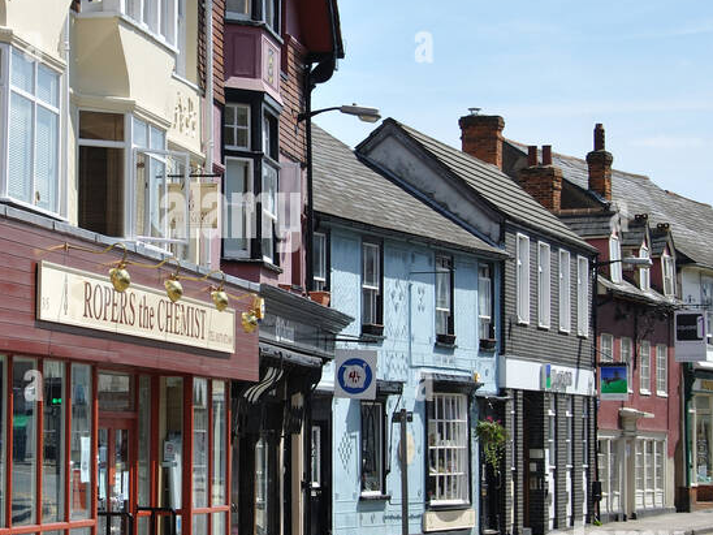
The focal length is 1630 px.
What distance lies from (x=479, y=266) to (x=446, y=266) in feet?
7.78

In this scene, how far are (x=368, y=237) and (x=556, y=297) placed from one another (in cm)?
1187

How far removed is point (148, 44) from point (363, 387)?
500 centimetres

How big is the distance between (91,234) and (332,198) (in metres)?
15.3

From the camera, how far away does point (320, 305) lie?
1099 inches

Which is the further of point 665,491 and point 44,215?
point 665,491

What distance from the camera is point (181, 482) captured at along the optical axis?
20.9 meters

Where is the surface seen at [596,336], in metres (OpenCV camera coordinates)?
(6.74, 1.95, 46.53)

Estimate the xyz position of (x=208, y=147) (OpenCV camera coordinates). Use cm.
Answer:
(-209, -170, 2300)

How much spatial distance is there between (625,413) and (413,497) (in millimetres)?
15862

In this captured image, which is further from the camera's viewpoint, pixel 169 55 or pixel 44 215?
pixel 169 55

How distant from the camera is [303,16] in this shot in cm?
2992

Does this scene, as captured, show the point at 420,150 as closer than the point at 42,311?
No

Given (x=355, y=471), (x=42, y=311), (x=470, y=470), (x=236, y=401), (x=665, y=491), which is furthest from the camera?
(x=665, y=491)

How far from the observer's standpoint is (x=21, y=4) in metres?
15.9

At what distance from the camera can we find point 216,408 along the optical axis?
22560 millimetres

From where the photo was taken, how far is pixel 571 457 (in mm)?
44137

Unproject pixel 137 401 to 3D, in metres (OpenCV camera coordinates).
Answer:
(-2.64, 1.62, 19.50)

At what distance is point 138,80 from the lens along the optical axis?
19078mm

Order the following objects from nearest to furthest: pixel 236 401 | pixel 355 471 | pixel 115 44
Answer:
pixel 115 44 → pixel 236 401 → pixel 355 471

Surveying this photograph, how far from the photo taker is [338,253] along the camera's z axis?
31.5 m

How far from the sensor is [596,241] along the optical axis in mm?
49937

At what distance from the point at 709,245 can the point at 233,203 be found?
35861 millimetres
